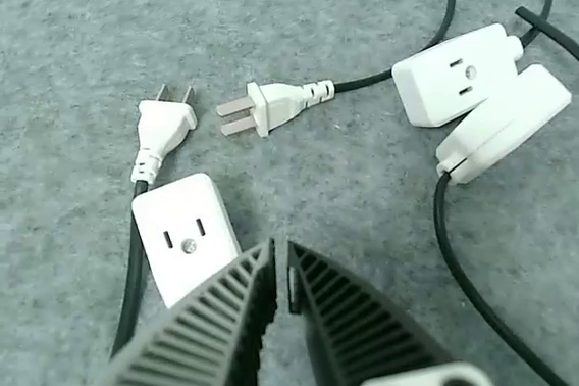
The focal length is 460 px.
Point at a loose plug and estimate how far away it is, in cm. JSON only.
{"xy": [268, 106], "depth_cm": 19.4}
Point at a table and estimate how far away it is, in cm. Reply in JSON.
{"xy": [337, 195], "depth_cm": 19.4}
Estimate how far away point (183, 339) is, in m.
0.087
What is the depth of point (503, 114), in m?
0.174
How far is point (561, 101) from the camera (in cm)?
17.6
